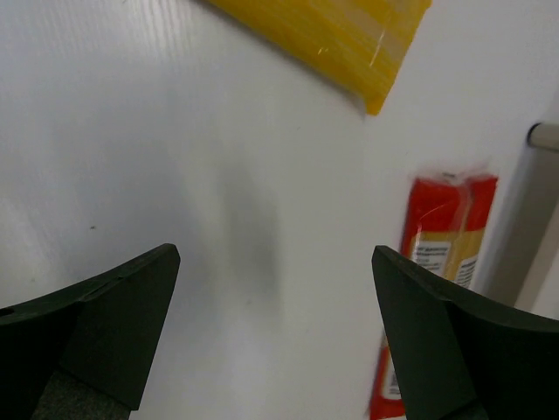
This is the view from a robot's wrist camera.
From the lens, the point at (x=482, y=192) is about 30 cm away.
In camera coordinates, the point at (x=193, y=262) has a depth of 25 cm.
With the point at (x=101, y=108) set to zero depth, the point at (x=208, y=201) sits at 4 cm.
